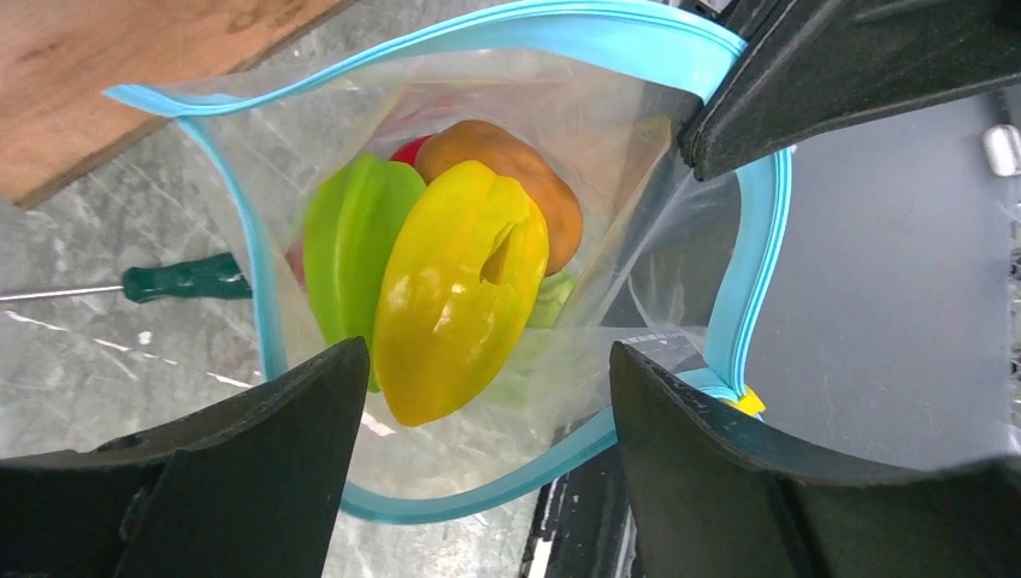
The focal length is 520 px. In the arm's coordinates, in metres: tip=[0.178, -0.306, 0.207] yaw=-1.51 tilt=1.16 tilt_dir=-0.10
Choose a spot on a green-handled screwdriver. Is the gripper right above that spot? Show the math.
Green-handled screwdriver: at (207, 277)
Going straight down, the gripper lands at: (463, 363)
Offset right in the picture ≈ -0.108 m
Offset up in the picture ≈ 0.056 m
Picture right, in the arm's axes = (cos(yaw), sin(yaw)) = (cos(-1.51), sin(-1.51)) = (0.061, -0.998)
Picture up, in the arm's axes = (-sin(yaw), cos(yaw)) = (0.998, 0.061)
Move = offset right · picture right + offset up · picture up = -0.108 · (0.061, -0.998) + 0.056 · (0.998, 0.061) = (0.049, 0.111) m
Goal = tip + move = (0.178, -0.306) + (0.049, 0.111) = (0.227, -0.195) m
Distance to move = √(0.049² + 0.111²) = 0.121 m
Lined up (within 0.02 m)? 0.121 ≥ 0.02, so no
